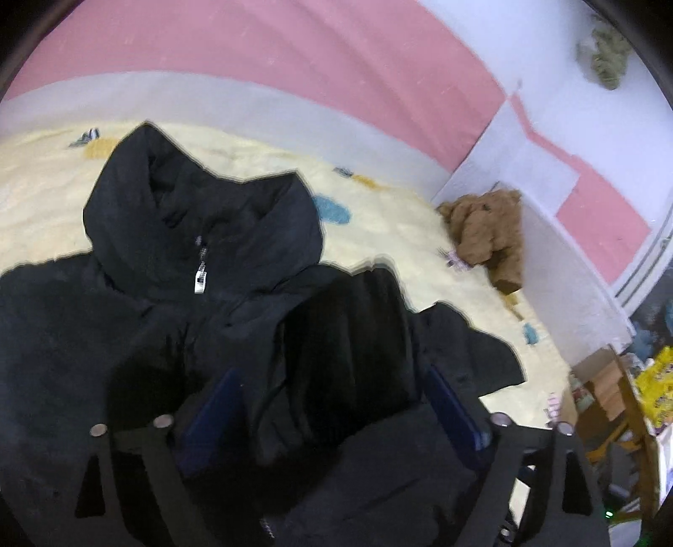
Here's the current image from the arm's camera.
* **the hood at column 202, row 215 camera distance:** 25.5 centimeters.
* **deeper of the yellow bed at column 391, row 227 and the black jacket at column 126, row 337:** The yellow bed.
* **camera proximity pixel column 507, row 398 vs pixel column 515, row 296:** Pixel column 507, row 398.
